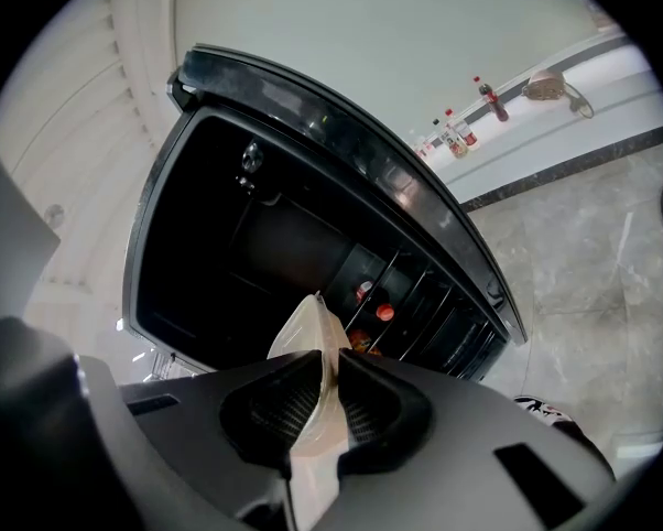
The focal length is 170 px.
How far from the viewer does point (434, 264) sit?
0.255 m

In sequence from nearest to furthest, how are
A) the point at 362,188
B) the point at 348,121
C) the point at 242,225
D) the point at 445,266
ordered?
1. the point at 348,121
2. the point at 362,188
3. the point at 445,266
4. the point at 242,225

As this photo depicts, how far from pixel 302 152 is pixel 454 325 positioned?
0.773 metres

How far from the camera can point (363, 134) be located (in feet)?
0.405

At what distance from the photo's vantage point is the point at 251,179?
0.705ft

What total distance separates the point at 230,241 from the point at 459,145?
3.858 feet

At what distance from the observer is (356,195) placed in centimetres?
18.1

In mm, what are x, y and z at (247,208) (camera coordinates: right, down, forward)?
(-250, -169, 448)

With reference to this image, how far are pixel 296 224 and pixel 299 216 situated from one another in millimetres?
24

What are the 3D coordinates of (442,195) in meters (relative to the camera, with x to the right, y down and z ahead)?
(0.119, -0.075, 0.153)

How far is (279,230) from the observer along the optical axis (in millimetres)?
484

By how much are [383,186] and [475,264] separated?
7.35 inches

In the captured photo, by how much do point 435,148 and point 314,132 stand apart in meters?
1.224

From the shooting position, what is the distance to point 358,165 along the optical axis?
0.139 m

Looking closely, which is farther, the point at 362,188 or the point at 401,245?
the point at 401,245

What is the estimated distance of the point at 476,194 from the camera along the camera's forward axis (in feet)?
2.818

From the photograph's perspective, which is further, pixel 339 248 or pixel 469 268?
pixel 339 248

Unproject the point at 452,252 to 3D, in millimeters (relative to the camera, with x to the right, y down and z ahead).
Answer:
(160, -17, 193)

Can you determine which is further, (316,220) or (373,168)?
(316,220)

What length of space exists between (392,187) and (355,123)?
6.9 cm

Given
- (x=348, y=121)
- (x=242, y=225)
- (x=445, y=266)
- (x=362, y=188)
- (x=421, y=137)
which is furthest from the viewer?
(x=421, y=137)

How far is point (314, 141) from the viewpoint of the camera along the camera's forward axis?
12.8 centimetres

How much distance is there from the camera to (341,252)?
0.522 m
